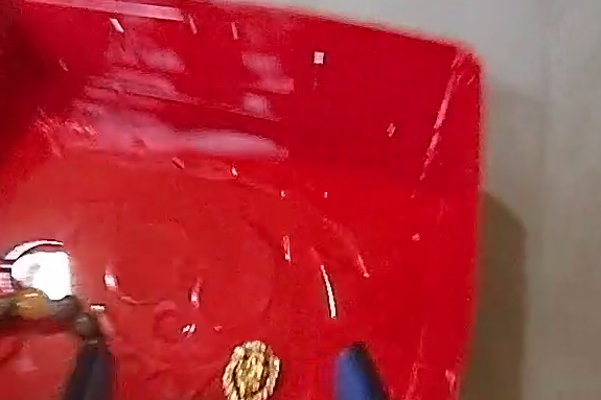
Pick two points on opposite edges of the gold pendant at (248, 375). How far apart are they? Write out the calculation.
Actual span ~ 2.5 cm
Edges: (224, 395), (275, 355)
Span in the image = sqrt((275 - 224)**2 + (395 - 355)**2) = 65 px
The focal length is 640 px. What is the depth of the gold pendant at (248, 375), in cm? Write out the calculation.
Depth = focal length * actual span / span in the image = 640 * 2.5 / 65 = 24.6 cm
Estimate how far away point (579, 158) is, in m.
0.308
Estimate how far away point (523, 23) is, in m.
0.386
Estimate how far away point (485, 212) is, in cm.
28.6
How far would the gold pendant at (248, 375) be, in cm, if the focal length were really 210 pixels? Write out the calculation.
Depth = focal length * actual span / span in the image = 210 * 2.5 / 65 = 8.1 cm
